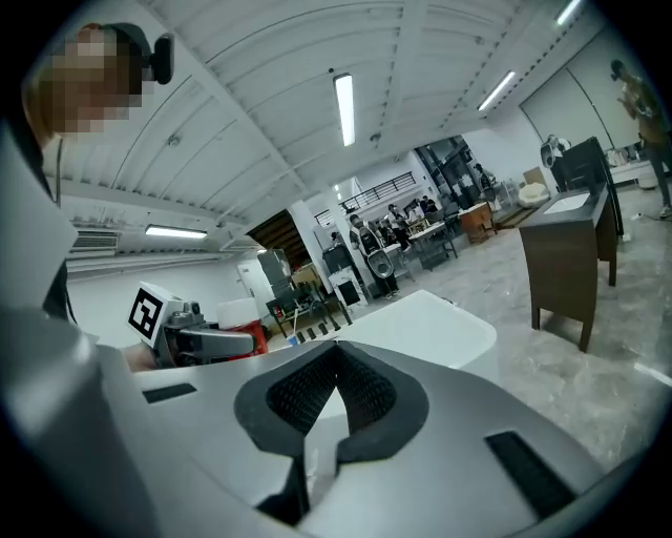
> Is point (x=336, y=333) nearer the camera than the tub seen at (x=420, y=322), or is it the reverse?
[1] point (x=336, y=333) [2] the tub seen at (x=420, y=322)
[2] the tub seen at (x=420, y=322)
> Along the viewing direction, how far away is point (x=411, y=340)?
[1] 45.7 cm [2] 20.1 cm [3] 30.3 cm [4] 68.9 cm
[4] 68.9 cm
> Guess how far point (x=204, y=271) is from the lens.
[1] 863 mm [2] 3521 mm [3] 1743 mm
[2] 3521 mm
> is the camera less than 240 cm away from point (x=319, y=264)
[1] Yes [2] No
[2] No
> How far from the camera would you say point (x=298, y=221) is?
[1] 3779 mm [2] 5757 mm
[1] 3779 mm
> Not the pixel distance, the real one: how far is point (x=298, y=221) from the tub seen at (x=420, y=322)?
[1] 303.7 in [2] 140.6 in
[2] 140.6 in
